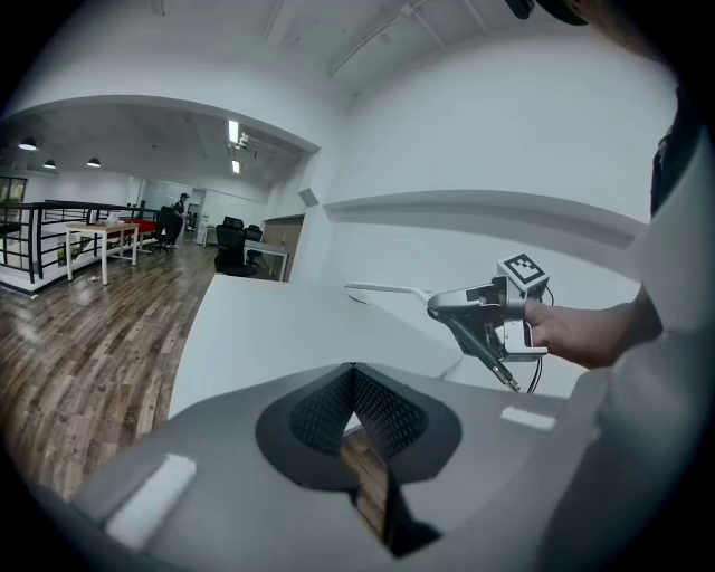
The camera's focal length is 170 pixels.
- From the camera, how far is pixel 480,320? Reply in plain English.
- Maybe 214 millimeters.
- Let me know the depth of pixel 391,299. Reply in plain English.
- It's 1129 millimeters away.
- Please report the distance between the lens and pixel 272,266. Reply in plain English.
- Its depth is about 4129 millimeters.
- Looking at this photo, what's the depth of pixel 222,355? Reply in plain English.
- That's 350 millimeters.
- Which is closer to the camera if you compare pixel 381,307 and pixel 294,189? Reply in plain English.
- Going with pixel 381,307.
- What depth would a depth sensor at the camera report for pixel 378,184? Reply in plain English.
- Roughly 1114 millimeters from the viewpoint.
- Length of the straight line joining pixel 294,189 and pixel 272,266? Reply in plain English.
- Straight line: 2028 millimeters.
